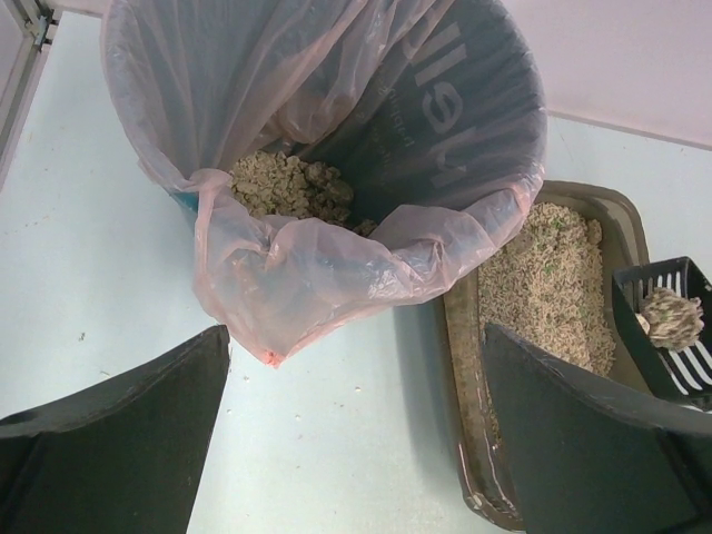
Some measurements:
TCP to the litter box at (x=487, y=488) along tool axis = 1.9 cm
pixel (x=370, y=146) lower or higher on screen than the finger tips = higher
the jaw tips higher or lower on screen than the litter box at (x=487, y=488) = higher
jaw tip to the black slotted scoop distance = 30.0 cm
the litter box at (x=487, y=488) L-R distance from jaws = right: 11.7 cm
